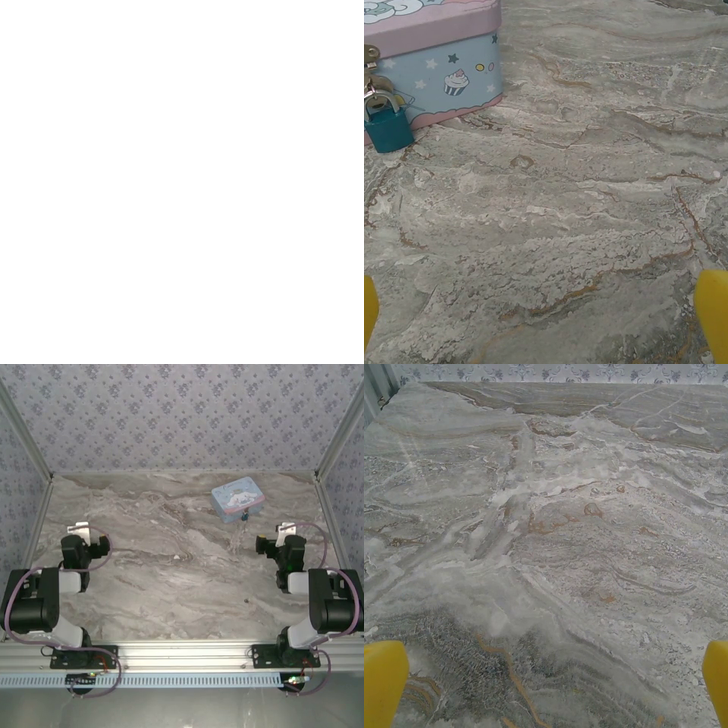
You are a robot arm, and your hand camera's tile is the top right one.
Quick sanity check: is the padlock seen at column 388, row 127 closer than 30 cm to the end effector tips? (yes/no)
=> Yes.
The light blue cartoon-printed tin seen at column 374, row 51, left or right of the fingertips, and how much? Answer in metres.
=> Left by 0.084 m.
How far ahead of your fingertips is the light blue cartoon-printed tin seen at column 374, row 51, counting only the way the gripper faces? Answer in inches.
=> About 4.4 in.
